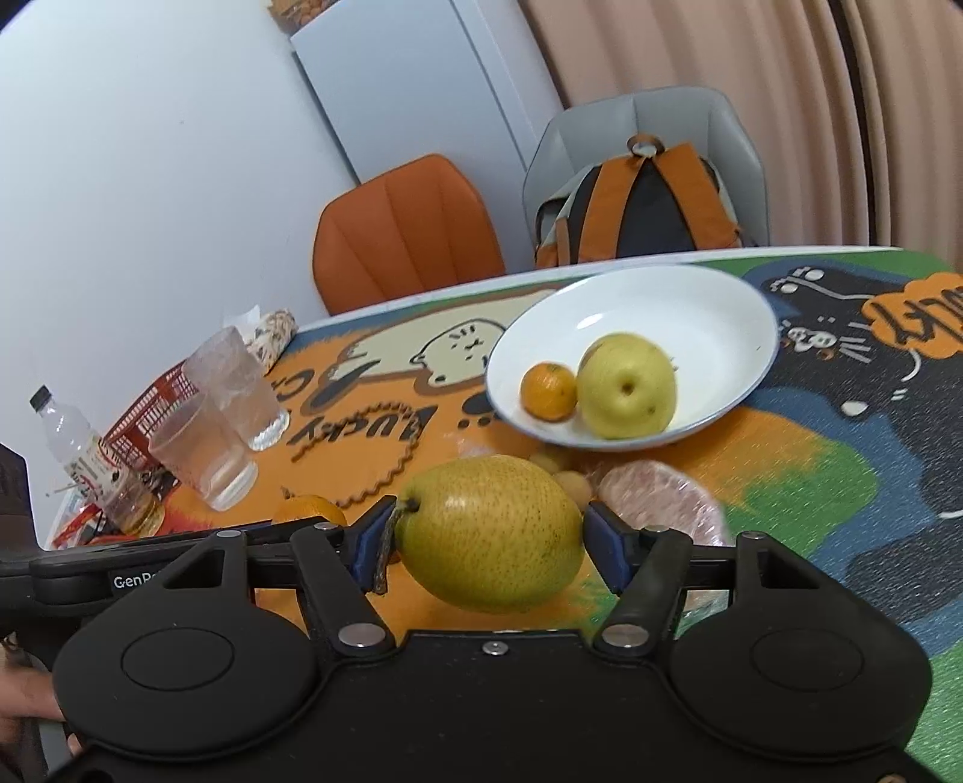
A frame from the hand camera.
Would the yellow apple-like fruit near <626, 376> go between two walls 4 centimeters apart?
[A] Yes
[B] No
B
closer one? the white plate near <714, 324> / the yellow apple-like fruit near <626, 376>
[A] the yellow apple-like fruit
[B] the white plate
A
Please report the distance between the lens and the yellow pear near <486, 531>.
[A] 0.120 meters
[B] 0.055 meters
A
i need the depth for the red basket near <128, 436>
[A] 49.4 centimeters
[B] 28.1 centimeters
A
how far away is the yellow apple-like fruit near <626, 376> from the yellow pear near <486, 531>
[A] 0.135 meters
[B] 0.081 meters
A
